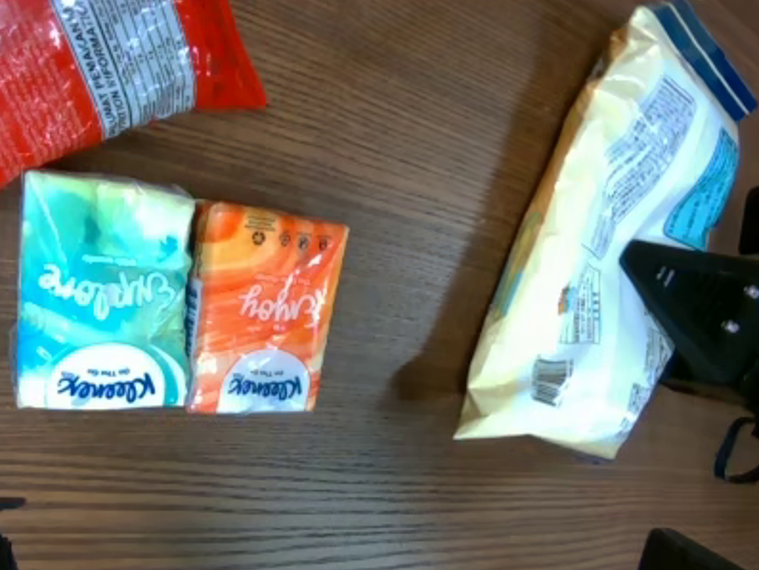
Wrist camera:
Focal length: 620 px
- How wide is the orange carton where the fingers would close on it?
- 2.1 in.
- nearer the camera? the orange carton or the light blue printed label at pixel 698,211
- The orange carton.
